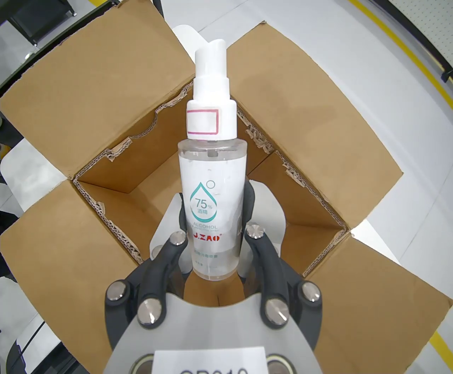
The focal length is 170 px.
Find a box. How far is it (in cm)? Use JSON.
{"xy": [101, 105], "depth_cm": 20.2}
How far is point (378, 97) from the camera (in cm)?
112.4
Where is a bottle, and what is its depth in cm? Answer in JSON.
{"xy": [213, 156], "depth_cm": 8.6}
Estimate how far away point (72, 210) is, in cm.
20.0
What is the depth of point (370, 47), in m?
1.154
